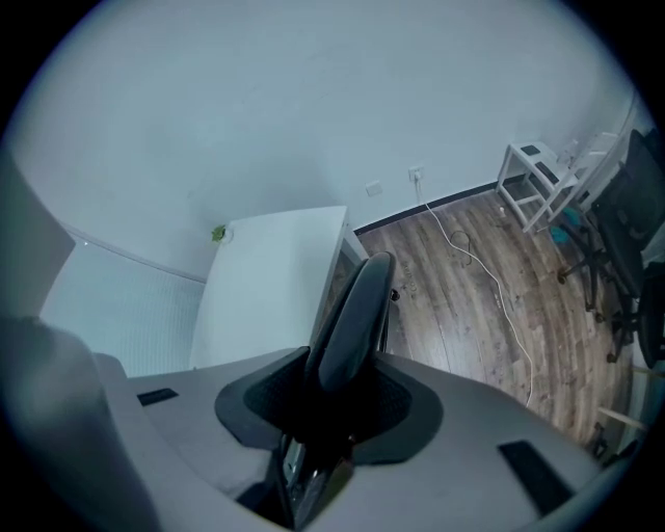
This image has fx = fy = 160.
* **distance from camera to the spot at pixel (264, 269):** 41.5 cm
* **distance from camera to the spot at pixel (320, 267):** 33.6 cm
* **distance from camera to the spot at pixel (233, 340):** 39.2 cm
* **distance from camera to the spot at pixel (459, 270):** 81.4 cm
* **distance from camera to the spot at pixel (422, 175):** 73.3 cm
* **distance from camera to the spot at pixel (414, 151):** 60.0 cm
